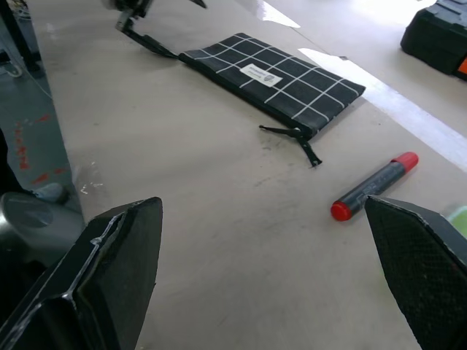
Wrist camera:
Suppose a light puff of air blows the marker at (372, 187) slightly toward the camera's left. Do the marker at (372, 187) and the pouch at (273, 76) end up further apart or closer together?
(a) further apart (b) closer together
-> (b)
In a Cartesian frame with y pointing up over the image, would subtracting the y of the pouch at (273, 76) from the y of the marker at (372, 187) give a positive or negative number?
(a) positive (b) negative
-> (b)
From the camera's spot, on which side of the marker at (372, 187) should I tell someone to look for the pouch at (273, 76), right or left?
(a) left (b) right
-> (a)
